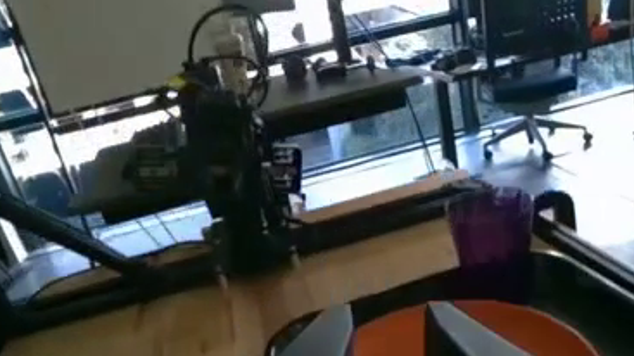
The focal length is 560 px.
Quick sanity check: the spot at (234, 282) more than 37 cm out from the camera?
Yes
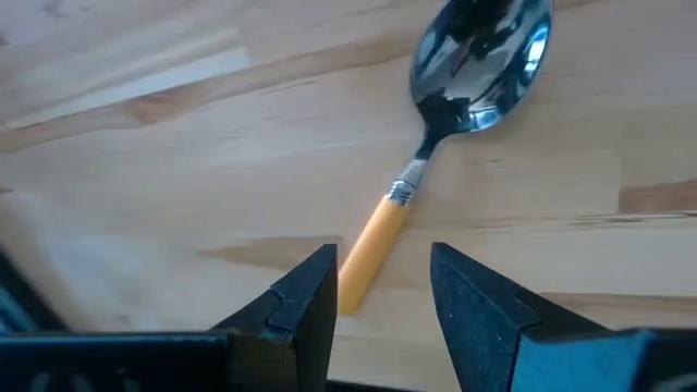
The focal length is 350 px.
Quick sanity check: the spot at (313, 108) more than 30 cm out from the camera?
No
